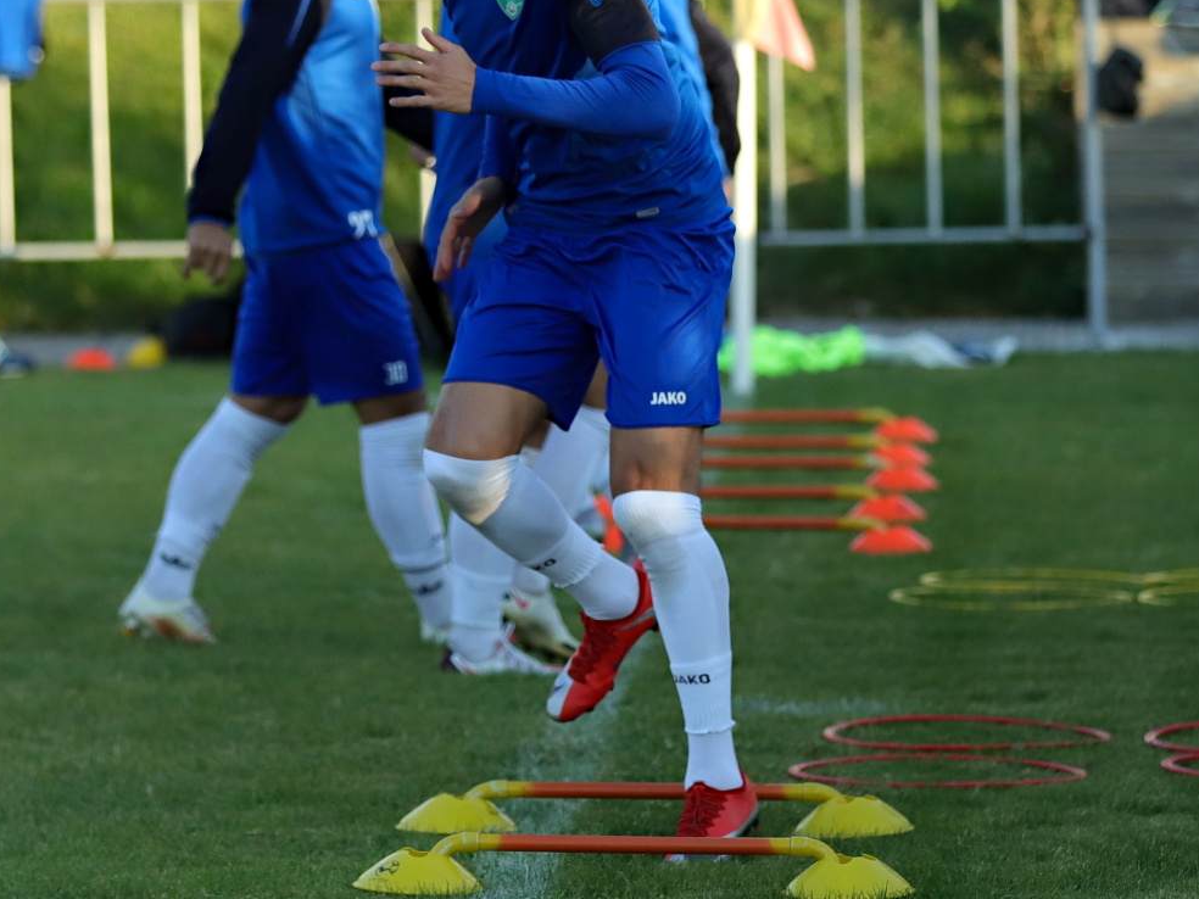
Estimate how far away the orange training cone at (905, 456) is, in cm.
1709.4
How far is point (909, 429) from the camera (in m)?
18.516
